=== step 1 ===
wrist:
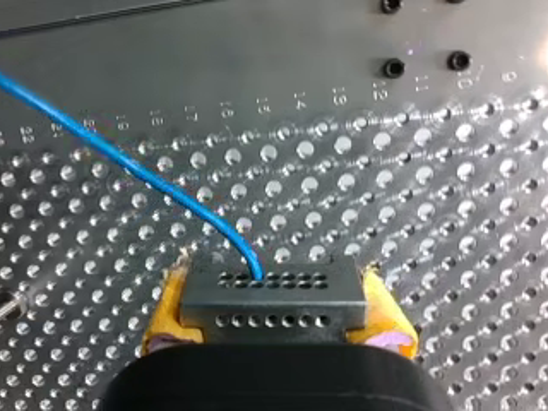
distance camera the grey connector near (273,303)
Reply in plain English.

Looks like 11.0 cm.

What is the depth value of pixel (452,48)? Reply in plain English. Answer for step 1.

Approximately 25.1 cm.

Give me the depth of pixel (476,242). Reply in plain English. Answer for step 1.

That's 27.6 cm.

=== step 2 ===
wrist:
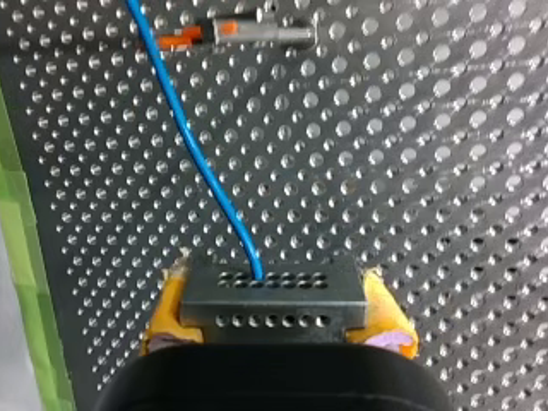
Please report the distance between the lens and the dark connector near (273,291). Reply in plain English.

About 11.5 cm.

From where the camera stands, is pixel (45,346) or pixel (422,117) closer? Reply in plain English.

Pixel (422,117) is in front.

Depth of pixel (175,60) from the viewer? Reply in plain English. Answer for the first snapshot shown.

The depth is 27.3 cm.

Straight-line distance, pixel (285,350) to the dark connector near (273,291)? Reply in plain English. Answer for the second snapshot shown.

It's about 3.2 cm.

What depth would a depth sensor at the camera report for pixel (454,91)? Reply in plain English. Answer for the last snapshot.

Looks like 30.9 cm.

